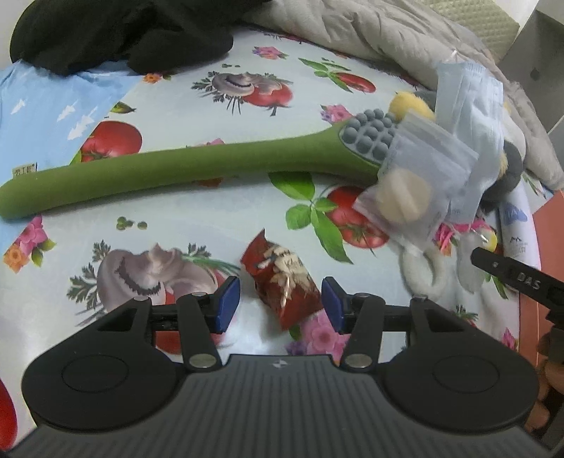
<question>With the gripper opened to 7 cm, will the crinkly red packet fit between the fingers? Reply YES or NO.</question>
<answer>YES</answer>
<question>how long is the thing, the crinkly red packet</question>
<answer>6.3 cm</answer>
